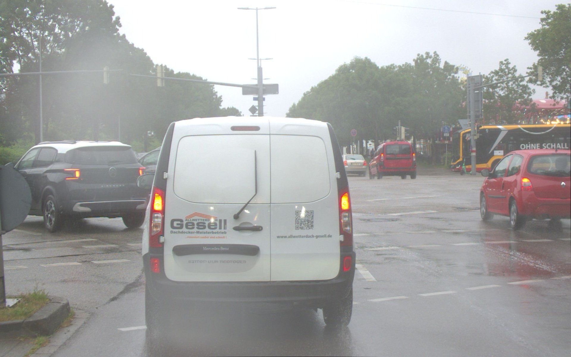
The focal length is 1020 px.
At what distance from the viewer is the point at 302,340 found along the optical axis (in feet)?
25.7

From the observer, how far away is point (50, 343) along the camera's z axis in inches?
314

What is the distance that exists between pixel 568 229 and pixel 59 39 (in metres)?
54.5

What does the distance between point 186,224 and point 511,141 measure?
6059cm

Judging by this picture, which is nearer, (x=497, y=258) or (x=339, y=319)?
(x=339, y=319)

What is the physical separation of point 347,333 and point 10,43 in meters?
58.6

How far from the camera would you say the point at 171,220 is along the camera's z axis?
7.77 metres

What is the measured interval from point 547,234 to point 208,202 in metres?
10.9

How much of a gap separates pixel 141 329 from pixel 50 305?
5.18 ft

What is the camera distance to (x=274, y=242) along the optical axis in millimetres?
7827

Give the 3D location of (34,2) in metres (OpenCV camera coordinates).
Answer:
(-15.91, -10.94, 65.02)

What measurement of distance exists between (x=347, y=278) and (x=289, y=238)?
1.81ft

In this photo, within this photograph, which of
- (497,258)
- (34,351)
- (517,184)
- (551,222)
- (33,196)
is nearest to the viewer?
(34,351)

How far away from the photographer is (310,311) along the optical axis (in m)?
7.85

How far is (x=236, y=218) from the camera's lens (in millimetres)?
7786

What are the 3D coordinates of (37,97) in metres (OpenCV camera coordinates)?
(-16.33, -5.09, 67.67)

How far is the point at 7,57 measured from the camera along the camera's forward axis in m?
64.3

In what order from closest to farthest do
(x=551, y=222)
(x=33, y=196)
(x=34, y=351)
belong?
(x=34, y=351), (x=33, y=196), (x=551, y=222)

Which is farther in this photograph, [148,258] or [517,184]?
[517,184]

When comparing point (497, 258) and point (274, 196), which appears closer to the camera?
point (274, 196)

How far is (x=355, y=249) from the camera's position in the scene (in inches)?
311

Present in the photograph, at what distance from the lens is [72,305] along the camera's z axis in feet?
30.0

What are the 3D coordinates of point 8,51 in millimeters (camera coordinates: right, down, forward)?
(-17091, -7635, 63314)
